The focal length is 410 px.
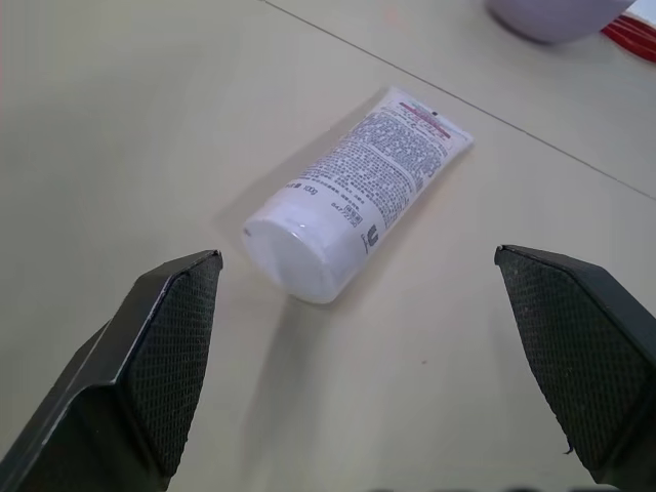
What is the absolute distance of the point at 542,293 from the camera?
0.267 feet

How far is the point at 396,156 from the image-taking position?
17.7cm

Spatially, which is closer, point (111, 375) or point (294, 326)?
point (111, 375)

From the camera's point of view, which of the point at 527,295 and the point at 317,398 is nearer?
the point at 527,295

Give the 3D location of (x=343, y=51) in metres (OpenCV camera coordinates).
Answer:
(0.014, -0.126, 0.263)

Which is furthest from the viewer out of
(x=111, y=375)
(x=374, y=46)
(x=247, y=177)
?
(x=374, y=46)

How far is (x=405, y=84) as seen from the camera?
0.843 ft

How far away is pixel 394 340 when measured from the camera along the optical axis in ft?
0.502

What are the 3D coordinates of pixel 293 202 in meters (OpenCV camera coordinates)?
(-0.010, -0.014, 0.135)

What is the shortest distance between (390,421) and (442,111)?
19.3 centimetres

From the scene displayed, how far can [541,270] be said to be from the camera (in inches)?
3.22

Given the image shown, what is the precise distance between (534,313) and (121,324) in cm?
7.9

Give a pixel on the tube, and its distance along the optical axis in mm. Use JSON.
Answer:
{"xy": [353, 193], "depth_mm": 147}

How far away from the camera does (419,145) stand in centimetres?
19.3

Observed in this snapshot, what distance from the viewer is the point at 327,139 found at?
0.215m

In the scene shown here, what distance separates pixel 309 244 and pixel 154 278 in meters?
0.060

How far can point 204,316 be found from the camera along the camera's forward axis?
88 millimetres

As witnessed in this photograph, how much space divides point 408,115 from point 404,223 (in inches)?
2.20
